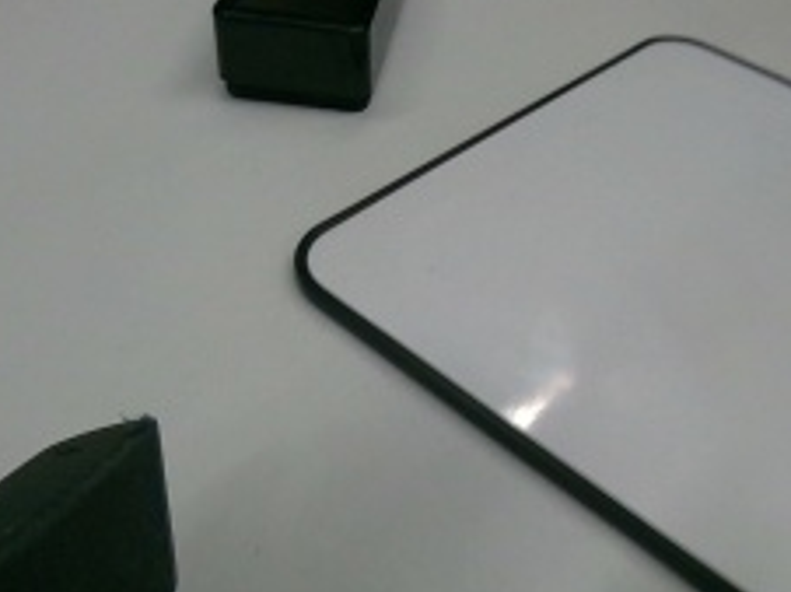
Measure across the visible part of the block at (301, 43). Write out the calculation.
Physical size ≈ 4.9 cm
Edges: (218, 43), (369, 43)
Size in pixels = 369 - 218 = 151 px
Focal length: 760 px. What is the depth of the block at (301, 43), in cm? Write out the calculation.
Depth = focal length * physical size / size in pixels = 760 * 4.9 / 151 = 24.7 cm
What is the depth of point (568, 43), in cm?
30.5
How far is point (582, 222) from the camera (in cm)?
22.6
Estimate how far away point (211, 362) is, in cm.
18.1
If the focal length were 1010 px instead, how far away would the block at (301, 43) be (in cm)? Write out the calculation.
Depth = focal length * physical size / size in pixels = 1010 * 4.9 / 151 = 32.8 cm
